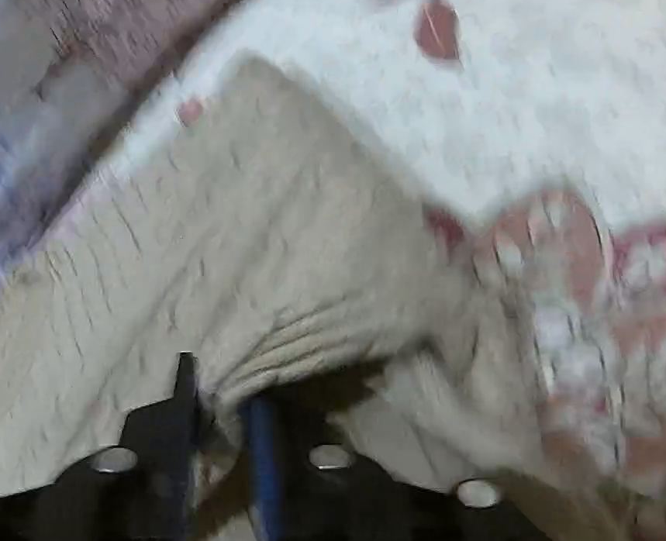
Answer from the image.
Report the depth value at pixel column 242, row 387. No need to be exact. 11 cm
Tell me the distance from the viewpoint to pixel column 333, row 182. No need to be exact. 13 cm
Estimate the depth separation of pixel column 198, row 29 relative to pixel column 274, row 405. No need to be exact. 13 cm
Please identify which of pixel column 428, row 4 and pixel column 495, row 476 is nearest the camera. Pixel column 495, row 476
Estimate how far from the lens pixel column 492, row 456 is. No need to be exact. 9 cm
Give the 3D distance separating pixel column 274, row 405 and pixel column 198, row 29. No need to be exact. 21 cm
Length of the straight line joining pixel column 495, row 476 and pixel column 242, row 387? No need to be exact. 6 cm
